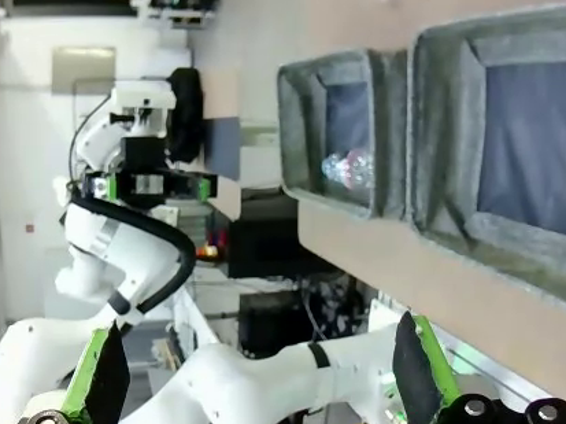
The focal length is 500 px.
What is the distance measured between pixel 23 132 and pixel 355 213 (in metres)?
5.230

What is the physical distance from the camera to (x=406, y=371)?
0.430ft

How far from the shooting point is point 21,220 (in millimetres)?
5011

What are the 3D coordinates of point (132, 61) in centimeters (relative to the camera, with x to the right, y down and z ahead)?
(-164.8, -168.1, 524.9)

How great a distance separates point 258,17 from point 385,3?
10.023 feet

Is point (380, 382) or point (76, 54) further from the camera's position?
point (76, 54)

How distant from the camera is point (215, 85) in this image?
6.520 feet

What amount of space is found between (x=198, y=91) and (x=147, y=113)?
1.535 meters

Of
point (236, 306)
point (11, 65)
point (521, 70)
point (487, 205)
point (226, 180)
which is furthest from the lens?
point (11, 65)

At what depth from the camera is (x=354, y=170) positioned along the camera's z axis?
0.685 metres

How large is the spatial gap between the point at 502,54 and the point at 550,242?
0.627 feet

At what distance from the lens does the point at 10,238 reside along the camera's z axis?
4981mm

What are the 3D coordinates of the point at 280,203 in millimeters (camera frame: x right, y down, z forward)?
(-11, -34, 2112)

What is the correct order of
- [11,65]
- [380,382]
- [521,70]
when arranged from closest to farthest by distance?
1. [521,70]
2. [380,382]
3. [11,65]

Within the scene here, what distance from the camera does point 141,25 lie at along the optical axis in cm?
523.1

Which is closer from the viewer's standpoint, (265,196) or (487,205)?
(487,205)

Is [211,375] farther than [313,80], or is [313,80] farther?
[313,80]

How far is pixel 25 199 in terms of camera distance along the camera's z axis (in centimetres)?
500.6

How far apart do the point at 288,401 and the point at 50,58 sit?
5.291 metres

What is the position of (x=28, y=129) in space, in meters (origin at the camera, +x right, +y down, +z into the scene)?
(-2.756, -0.897, 4.945)

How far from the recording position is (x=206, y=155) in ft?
7.848

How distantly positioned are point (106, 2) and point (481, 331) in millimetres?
5648

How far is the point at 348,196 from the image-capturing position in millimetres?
787
